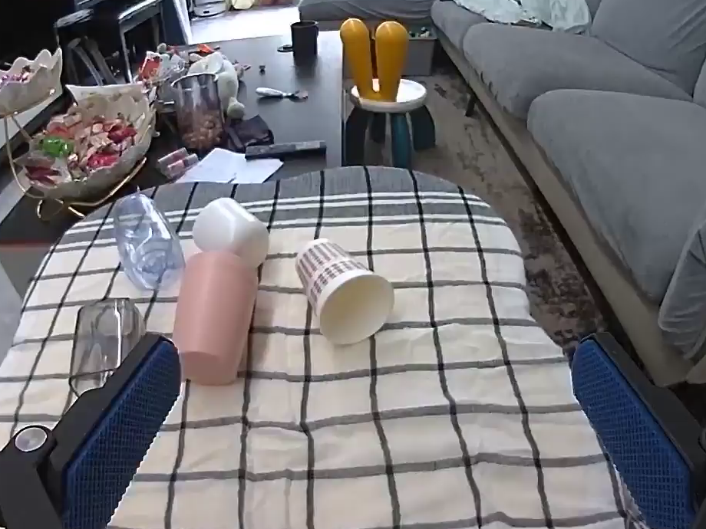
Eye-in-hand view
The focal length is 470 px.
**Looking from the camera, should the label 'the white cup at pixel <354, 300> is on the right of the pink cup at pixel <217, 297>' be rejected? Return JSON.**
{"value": "no"}

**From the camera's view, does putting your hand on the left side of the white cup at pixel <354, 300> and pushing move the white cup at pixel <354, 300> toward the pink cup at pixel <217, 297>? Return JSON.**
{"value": "no"}

